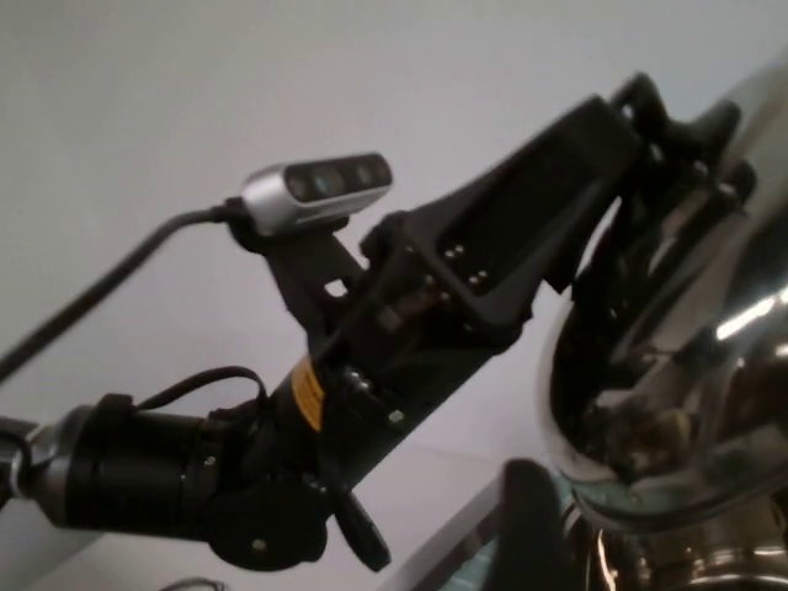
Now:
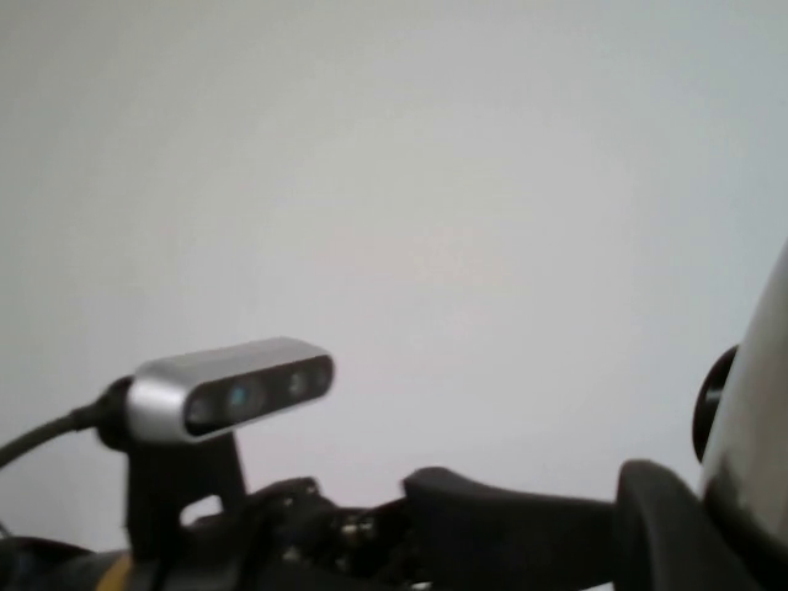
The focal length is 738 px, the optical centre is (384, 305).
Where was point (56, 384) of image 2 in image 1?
[216, 268]
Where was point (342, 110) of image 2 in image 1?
out of view
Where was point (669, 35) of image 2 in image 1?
out of view
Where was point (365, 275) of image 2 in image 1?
[493, 109]
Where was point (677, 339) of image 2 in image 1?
out of view
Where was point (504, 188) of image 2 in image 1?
out of view
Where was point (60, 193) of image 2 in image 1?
[182, 83]
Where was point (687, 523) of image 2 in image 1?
on the gripper
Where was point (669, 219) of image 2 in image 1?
out of view
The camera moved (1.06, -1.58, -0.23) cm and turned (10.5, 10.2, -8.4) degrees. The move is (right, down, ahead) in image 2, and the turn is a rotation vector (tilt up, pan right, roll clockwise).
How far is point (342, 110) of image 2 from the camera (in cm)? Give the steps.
Match in image 1: out of view, so can't triangulate
Estimated depth ≈ 73.1 cm
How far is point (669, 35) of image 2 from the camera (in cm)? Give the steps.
Match in image 1: out of view, so can't triangulate
Estimated depth ≈ 63.7 cm
